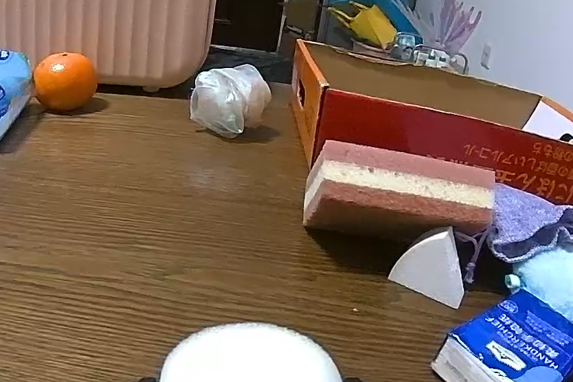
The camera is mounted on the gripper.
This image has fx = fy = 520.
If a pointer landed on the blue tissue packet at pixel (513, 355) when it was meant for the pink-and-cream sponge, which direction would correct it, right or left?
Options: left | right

left

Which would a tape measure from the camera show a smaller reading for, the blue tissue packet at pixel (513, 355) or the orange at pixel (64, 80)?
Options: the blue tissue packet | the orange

the blue tissue packet

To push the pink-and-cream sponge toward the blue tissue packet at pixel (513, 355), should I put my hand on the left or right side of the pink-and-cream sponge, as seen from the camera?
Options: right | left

left

